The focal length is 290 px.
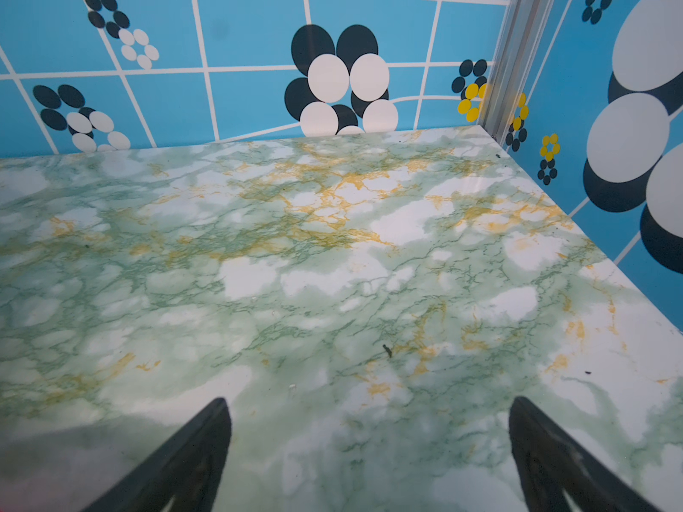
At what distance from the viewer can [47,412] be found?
0.576 ft

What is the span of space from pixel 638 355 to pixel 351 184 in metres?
0.271

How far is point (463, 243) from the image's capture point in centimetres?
25.2

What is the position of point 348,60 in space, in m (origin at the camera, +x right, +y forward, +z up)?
(0.011, 0.386, 0.249)

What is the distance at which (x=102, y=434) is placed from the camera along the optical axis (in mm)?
167

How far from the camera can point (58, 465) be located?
0.159 metres

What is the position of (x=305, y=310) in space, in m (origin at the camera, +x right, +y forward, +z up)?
(-0.025, 0.212, -0.037)

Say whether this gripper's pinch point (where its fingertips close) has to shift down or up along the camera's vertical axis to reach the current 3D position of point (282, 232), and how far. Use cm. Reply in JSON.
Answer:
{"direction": "up", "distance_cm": 7.0}

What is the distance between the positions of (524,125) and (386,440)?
0.445 meters

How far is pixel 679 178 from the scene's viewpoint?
0.230 m

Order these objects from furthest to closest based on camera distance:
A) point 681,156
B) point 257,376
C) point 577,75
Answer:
point 577,75
point 681,156
point 257,376

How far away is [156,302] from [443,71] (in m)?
0.445

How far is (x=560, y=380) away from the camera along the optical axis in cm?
17.2

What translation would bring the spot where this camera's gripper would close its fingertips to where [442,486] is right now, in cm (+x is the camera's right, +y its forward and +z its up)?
(4.4, 4.8, -6.0)

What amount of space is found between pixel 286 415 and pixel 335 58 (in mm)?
398

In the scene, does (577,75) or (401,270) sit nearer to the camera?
(401,270)

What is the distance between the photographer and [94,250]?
260mm

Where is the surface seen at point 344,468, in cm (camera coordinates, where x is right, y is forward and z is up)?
(0.2, 15.1, -10.3)

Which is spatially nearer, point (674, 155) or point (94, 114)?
point (674, 155)

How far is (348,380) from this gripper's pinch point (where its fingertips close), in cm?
8.6

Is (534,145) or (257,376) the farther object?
(534,145)

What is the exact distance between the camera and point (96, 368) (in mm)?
191

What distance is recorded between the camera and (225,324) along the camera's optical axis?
20.8 cm

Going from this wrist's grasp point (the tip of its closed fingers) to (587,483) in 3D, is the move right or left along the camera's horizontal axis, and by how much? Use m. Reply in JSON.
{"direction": "right", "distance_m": 0.042}

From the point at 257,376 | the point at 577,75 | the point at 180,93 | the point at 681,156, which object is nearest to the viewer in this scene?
the point at 257,376

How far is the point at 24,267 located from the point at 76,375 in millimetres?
125
